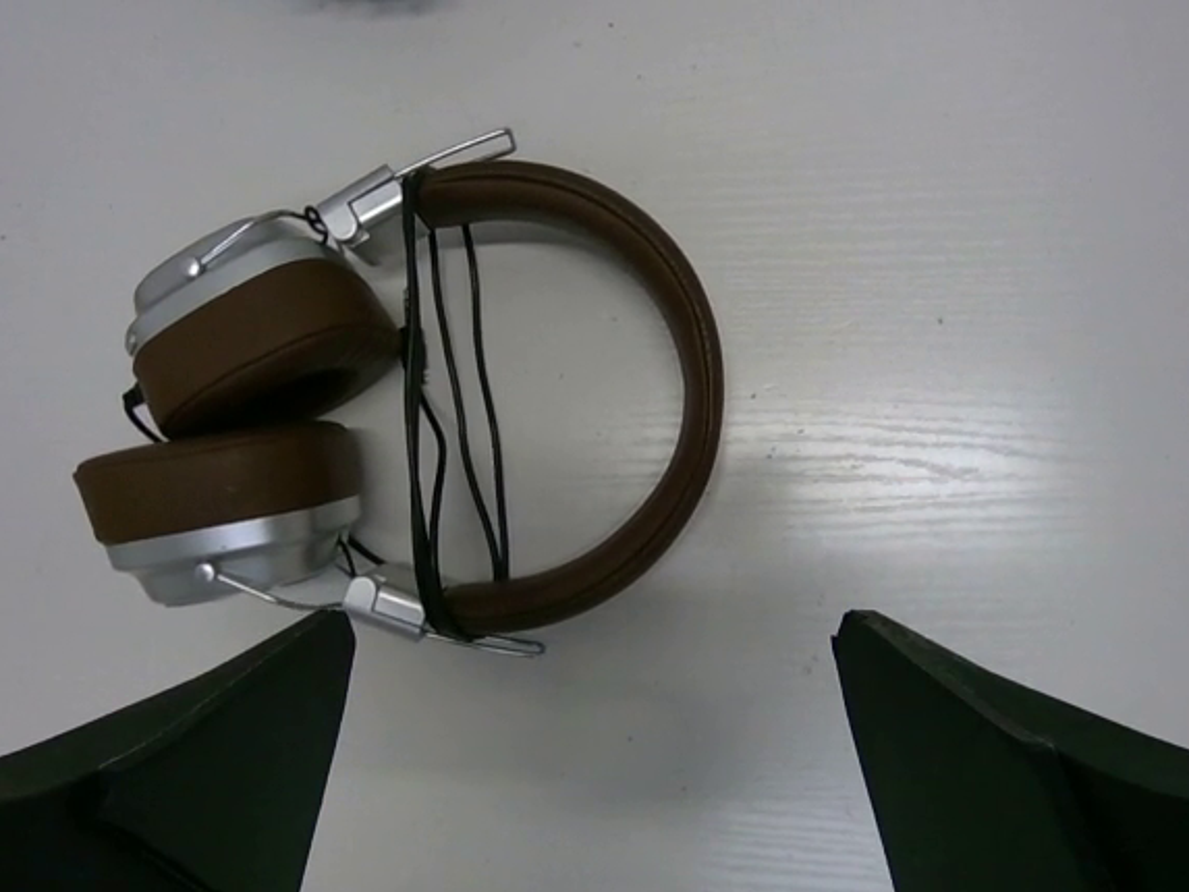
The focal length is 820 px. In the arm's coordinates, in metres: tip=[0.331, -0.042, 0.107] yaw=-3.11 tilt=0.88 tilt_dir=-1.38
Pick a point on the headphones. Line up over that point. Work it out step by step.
Headphones: pixel (258, 330)
Where the gripper would land: (667, 576)
Offset right in the image ≈ -0.103 m
Offset up in the image ≈ 0.070 m
Image right, in the arm's axes = (cos(yaw), sin(yaw)) = (cos(-3.11), sin(-3.11)) = (-1.000, -0.032)
Image up, in the arm's axes = (-sin(yaw), cos(yaw)) = (0.032, -1.000)
Move = offset right × image right + offset up × image up = -0.103 × (-1.000, -0.032) + 0.070 × (0.032, -1.000) = (0.105, -0.067) m
Goal = tip + move = (0.331, -0.042) + (0.105, -0.067) = (0.436, -0.109) m
Length of the move = √(0.105² + (-0.067)²) = 0.125 m
Lined up already (within 0.02 m)? 0.125 ≥ 0.02, so no
